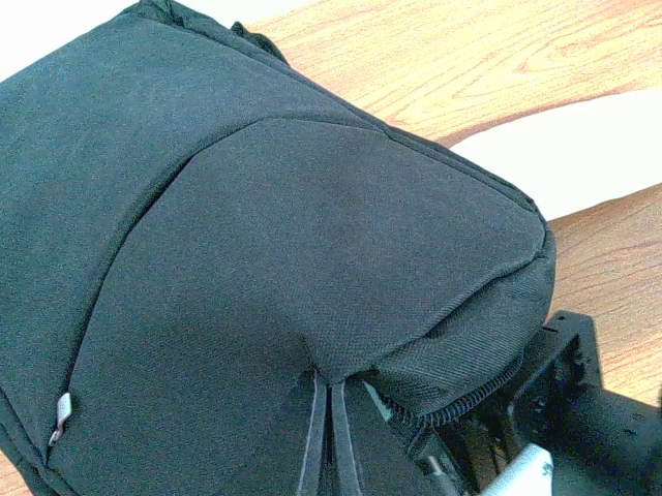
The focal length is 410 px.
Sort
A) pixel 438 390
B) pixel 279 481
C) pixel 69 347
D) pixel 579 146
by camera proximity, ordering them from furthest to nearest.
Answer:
1. pixel 579 146
2. pixel 69 347
3. pixel 438 390
4. pixel 279 481

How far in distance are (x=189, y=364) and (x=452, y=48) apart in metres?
0.415

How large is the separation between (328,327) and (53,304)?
0.466 feet

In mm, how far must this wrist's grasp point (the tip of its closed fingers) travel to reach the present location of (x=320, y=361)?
8

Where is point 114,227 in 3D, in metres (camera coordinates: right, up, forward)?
(-0.097, 0.010, 0.183)

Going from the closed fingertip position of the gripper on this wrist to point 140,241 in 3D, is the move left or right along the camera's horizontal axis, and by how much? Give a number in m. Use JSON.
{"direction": "left", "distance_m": 0.083}

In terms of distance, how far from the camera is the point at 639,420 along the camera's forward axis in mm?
141

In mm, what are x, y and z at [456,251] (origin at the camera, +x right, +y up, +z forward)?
(41, 0, 127)

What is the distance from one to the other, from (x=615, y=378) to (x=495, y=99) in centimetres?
26.4

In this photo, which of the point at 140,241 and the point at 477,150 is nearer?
the point at 140,241

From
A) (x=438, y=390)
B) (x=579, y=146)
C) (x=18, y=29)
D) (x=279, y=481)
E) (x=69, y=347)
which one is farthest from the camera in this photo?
(x=18, y=29)

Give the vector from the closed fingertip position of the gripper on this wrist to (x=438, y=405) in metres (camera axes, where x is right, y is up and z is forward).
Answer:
(0.028, -0.005, 0.008)

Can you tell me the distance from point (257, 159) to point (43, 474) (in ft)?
0.545

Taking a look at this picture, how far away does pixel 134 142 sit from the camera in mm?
207

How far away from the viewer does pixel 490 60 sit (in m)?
0.412

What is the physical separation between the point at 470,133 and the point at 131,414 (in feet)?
1.149

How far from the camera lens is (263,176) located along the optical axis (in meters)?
0.175

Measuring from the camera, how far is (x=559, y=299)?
31.3 centimetres

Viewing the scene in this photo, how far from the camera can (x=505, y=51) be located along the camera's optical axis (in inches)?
16.38

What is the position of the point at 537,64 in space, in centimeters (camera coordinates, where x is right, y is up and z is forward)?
(21.4, 18.9, 40.7)

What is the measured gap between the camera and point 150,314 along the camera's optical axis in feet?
0.540

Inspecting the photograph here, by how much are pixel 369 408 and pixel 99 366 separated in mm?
145

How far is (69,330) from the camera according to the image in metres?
0.175

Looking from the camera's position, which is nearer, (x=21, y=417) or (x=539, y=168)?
(x=21, y=417)

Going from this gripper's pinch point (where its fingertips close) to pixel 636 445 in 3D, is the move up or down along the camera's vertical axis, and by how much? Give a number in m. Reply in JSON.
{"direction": "down", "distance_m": 0.031}

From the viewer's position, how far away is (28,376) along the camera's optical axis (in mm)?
175
